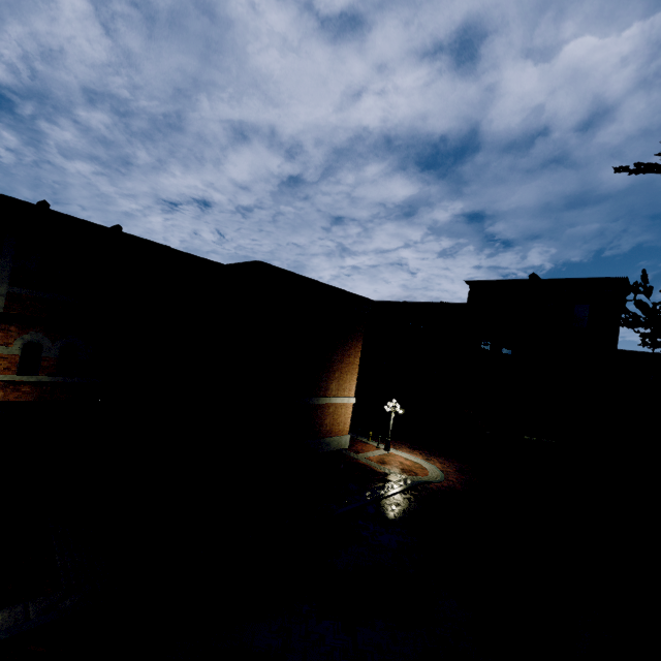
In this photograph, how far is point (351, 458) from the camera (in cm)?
2089

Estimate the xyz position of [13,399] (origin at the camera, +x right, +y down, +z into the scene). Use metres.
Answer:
(-10.32, 2.24, 10.77)

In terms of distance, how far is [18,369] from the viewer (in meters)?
10.9

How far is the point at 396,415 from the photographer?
34.0m

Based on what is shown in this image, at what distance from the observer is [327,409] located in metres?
21.4

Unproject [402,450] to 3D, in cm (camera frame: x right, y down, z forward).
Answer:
(537, 900, 2472)

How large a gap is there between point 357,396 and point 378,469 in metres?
22.5

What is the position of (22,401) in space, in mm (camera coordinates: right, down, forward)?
(-10137, 2326, 10867)

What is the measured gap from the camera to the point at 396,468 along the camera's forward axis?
66.4ft

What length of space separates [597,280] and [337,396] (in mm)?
21585

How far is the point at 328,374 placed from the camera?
69.5ft

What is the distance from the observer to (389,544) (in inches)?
481

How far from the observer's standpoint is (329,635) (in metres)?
8.00

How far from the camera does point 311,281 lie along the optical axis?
1914 cm
